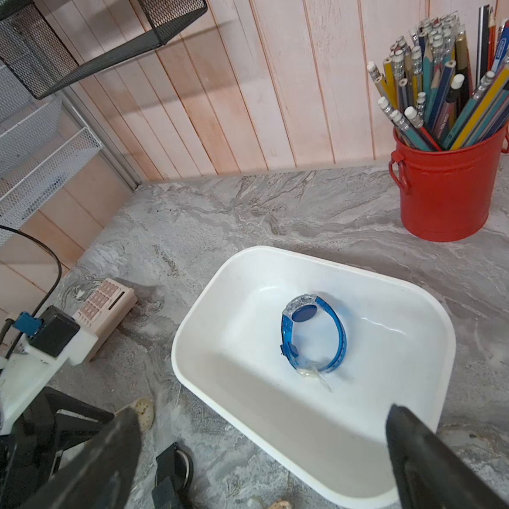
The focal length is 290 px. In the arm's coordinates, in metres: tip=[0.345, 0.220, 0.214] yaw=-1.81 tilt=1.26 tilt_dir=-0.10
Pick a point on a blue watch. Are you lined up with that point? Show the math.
Blue watch: pixel (302, 308)
Going straight down, the gripper lands at: (351, 494)
Gap right in the image: about -0.029 m
Gap up in the image: about 0.158 m
Image right, in the arm's axes = (cos(yaw), sin(yaw)) = (cos(-1.81), sin(-1.81)) = (-0.237, -0.972)
Image up, in the arm's axes = (-sin(yaw), cos(yaw)) = (0.972, -0.237)
Move = gap right * image right + gap up * image up = -0.029 * (-0.237, -0.972) + 0.158 * (0.972, -0.237) = (0.160, -0.009) m
New position = tip + move = (0.345, 0.220) + (0.160, -0.009) = (0.505, 0.211) m
Distance to move = sqrt(0.160^2 + (-0.009)^2) = 0.160 m
Lined up (within 0.02 m)? 0.160 >= 0.02, so no
